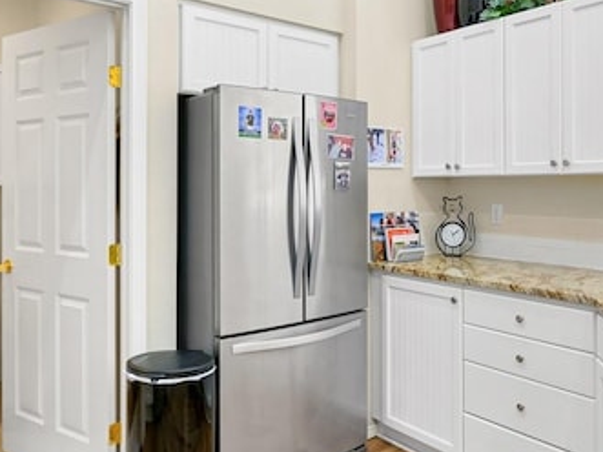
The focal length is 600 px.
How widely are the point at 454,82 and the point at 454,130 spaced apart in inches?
10.5

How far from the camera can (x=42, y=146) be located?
3022 mm

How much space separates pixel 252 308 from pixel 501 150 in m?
1.49

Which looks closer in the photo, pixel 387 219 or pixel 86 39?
pixel 86 39

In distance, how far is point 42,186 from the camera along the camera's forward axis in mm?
3031

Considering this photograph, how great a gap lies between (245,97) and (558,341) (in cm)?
165

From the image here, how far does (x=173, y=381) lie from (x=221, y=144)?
0.95m

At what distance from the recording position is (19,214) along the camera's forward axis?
125 inches

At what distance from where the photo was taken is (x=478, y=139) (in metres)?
3.14

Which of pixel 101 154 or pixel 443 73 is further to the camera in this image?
pixel 443 73

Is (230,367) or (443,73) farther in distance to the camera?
(443,73)

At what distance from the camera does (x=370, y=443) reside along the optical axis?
329 centimetres

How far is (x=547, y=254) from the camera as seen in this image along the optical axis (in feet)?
10.5

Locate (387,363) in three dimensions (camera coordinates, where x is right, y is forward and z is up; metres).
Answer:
(0.47, 3.25, -0.73)

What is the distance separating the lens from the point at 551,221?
10.4ft

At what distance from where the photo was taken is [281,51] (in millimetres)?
3150

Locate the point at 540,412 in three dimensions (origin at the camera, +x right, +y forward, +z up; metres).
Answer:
(1.00, 2.44, -0.77)

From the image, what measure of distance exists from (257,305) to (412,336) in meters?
0.87

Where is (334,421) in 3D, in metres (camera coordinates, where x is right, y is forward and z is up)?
(0.17, 2.97, -0.94)

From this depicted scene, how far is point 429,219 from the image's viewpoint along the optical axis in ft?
12.0

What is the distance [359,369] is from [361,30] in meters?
1.84
